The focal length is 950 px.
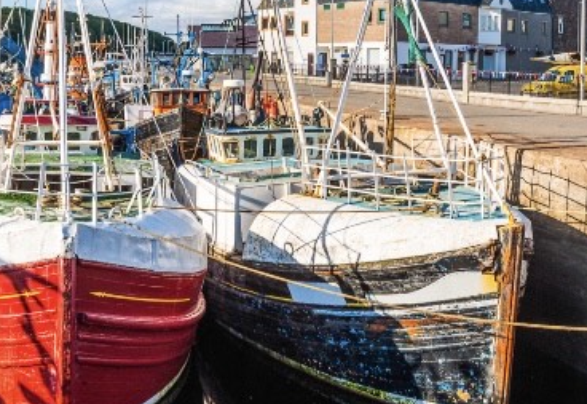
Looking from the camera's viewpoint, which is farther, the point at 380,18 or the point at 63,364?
the point at 380,18

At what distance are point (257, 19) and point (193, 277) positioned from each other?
1192 centimetres

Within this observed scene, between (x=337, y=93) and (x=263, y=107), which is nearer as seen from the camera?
(x=263, y=107)

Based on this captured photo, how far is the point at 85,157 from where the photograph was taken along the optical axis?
20195 millimetres

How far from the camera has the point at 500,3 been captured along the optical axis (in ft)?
237

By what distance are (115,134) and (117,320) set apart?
55.4ft

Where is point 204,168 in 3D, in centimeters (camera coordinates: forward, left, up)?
(2048, 189, 73)

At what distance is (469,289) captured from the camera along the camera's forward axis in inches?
573

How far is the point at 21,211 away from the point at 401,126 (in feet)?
54.1

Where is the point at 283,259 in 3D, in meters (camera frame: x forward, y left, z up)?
(17.09, 0.18, -1.02)

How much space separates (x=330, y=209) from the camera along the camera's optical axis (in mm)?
16738

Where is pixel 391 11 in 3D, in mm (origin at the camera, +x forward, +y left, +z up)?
(17343, -1816, 3517)

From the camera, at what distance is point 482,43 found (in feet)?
238

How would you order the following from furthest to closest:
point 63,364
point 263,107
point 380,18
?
point 380,18 → point 263,107 → point 63,364

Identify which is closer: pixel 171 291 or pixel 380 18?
pixel 171 291

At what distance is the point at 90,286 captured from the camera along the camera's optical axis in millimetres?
13601

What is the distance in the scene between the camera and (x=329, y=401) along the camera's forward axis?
1705cm

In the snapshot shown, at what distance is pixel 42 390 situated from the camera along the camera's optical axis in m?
13.9

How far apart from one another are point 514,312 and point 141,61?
5321 cm

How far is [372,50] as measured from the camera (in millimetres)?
70036

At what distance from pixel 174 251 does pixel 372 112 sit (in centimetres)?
2214

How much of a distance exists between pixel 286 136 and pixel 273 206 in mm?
3583

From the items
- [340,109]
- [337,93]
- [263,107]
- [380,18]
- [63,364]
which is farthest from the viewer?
[380,18]
